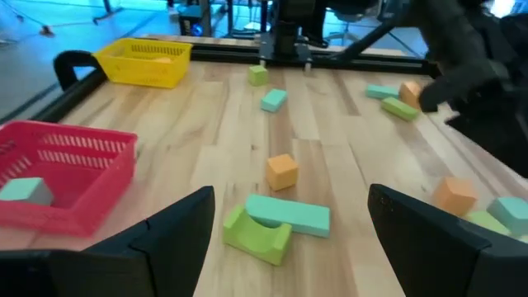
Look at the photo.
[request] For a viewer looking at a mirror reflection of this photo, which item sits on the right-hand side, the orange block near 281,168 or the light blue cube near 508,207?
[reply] the orange block
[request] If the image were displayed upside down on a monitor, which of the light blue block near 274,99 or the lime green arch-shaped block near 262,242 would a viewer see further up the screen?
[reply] the lime green arch-shaped block
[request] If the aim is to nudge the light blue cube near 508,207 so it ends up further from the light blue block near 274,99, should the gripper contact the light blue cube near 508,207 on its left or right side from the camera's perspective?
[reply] left
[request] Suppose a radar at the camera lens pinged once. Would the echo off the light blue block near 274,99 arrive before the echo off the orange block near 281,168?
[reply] no
